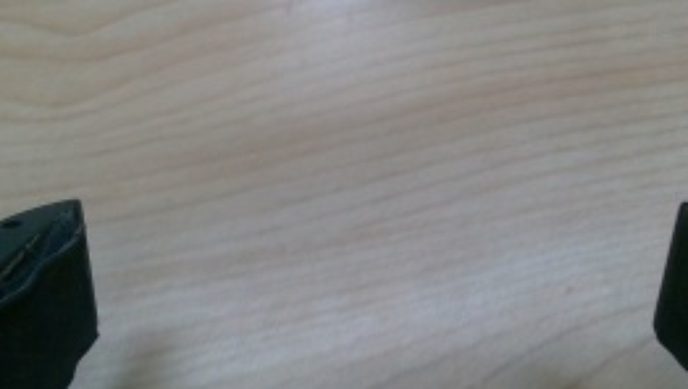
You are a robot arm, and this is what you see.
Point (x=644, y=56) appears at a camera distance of 0.159 metres.
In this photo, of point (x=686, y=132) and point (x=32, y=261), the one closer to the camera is point (x=32, y=261).
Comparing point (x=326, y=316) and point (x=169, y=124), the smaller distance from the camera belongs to point (x=326, y=316).
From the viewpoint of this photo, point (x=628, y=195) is 0.134 metres away.
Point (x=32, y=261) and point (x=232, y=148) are 0.070 metres apart.
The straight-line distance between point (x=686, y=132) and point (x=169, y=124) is 0.128 metres.
